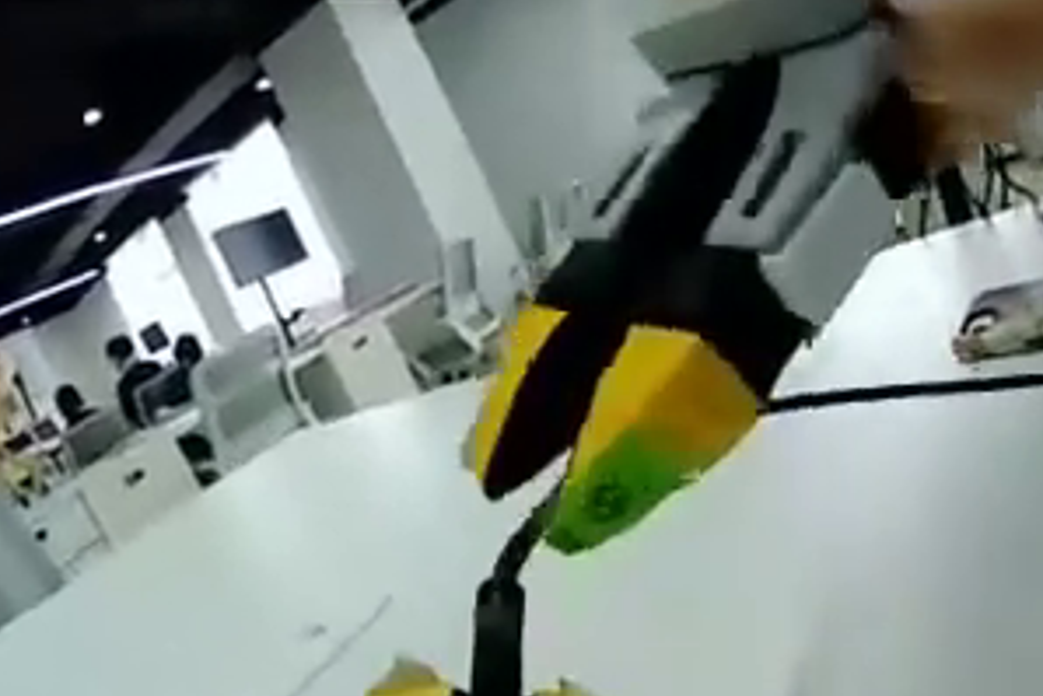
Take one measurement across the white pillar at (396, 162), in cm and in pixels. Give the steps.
Actual span ≈ 98.7 cm
Opposite edges: (317, 202), (461, 130)
Span in pixels = √((461 - 317)² + (202 - 130)²) = 161 px
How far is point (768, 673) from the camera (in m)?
0.214
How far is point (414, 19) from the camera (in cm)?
530.4
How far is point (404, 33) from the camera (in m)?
4.380
